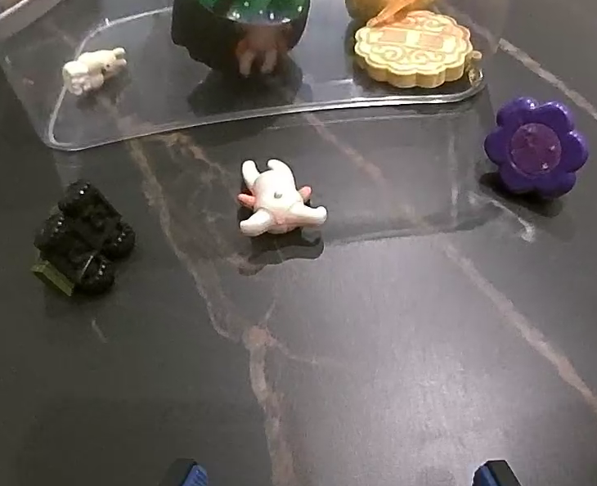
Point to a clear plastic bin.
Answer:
[109,130]

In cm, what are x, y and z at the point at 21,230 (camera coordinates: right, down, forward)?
(-12.0, -1.0, 19.7)

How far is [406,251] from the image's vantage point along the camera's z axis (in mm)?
175

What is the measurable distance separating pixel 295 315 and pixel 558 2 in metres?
0.309

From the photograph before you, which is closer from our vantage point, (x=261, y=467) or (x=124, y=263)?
(x=261, y=467)

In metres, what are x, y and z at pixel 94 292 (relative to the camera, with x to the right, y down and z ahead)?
(-0.075, 0.016, 0.173)

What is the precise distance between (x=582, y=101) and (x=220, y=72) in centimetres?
18.1

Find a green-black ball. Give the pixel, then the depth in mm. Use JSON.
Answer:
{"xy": [244, 7], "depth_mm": 196}

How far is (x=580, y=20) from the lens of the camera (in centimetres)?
28.7

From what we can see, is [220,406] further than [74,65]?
No

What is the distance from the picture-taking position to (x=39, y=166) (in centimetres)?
22.1

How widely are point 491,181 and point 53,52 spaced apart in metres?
0.185

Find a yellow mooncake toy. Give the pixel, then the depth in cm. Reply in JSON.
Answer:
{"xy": [415, 52], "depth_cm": 22.1}

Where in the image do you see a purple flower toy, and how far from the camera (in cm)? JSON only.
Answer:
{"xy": [534, 150], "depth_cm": 17.4}

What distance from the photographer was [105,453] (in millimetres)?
139

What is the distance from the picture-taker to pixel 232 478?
132mm

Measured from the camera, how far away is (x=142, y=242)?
186 mm

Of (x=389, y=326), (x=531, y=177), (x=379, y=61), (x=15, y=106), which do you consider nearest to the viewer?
(x=389, y=326)

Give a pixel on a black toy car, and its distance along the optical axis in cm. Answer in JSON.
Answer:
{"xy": [84, 240], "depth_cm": 16.8}

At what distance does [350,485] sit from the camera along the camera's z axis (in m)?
0.129

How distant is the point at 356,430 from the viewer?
138 mm
